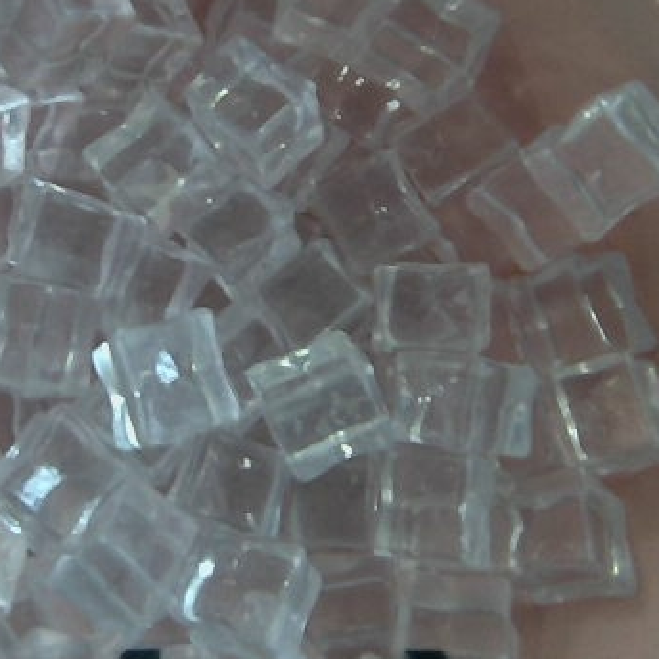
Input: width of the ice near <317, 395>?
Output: 2.7 cm.
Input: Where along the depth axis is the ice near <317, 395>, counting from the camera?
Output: 20.1 cm.
